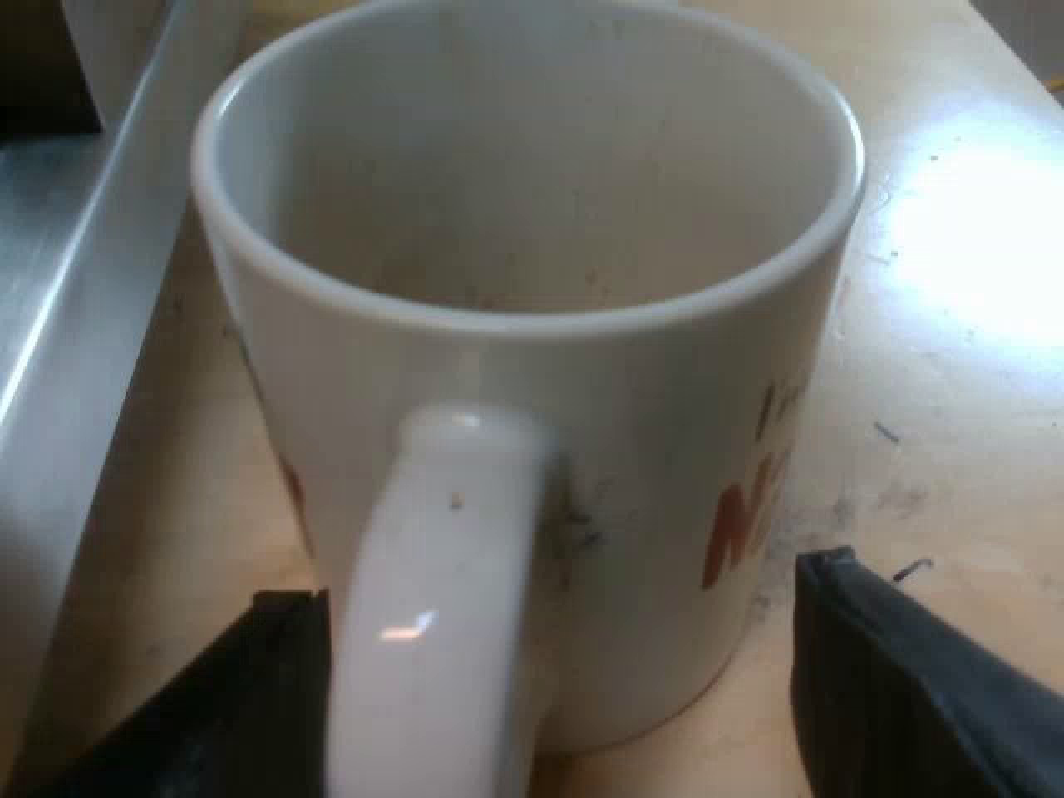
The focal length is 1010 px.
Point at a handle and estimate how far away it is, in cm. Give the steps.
Pixel: (441, 615)
Opposite edges: (346, 596), (523, 612)
Apparent size = sqrt((523 - 346)**2 + (612 - 596)**2) = 178 px
Physical size ~ 1.7 cm
Distance from the camera = focal length * physical size / apparent size = 1010 * 1.7 / 178 = 9.6 cm
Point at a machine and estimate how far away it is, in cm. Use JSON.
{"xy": [83, 333], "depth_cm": 17.9}
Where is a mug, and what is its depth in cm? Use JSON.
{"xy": [665, 433], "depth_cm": 11.5}
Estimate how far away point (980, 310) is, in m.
0.259
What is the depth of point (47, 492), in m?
0.161
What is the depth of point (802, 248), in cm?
11.4
